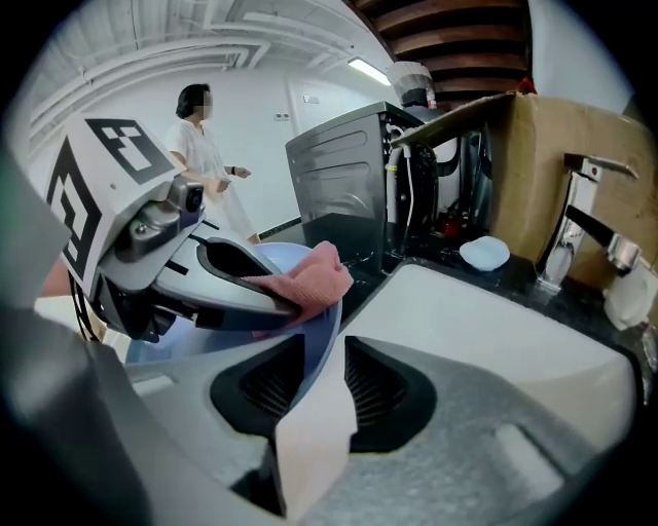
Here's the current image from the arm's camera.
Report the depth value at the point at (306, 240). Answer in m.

I'd say 0.318m.

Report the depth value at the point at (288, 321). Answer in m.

I'd say 0.118m.

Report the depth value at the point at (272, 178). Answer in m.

I'd say 1.821m.

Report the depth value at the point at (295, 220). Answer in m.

I'd say 2.253m.

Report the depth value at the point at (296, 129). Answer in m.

I'd say 1.757m.

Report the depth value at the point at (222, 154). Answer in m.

I'd say 1.325m.

